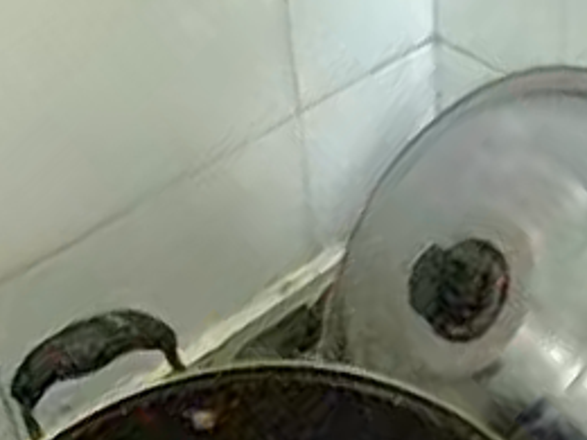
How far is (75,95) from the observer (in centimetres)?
77.0

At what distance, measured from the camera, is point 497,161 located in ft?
2.649

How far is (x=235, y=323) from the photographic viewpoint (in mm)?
923

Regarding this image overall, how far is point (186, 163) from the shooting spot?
0.836m

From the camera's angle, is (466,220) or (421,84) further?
(421,84)

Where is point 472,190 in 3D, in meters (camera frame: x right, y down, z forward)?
(0.109, -0.018, 0.812)

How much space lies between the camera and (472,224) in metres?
0.815

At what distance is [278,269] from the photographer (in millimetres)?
931

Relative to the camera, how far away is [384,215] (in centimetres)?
88.3

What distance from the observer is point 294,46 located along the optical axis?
0.849 metres

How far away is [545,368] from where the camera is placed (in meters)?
0.787

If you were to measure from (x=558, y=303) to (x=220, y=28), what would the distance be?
0.856 ft

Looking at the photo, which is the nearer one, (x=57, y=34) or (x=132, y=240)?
(x=57, y=34)

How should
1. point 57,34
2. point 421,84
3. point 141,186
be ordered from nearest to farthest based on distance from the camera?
point 57,34 → point 141,186 → point 421,84

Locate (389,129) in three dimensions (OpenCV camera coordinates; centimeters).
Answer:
(6.9, -6.5, 97.1)

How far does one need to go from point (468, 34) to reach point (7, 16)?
32.4 cm

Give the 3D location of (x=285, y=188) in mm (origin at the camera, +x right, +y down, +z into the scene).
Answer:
(-5, -21, 906)

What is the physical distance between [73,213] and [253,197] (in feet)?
0.464

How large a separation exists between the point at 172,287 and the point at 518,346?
227 millimetres

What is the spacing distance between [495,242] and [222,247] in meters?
0.187

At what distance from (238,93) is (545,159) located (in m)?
0.194

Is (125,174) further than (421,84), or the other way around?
(421,84)

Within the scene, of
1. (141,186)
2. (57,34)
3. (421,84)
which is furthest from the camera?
(421,84)
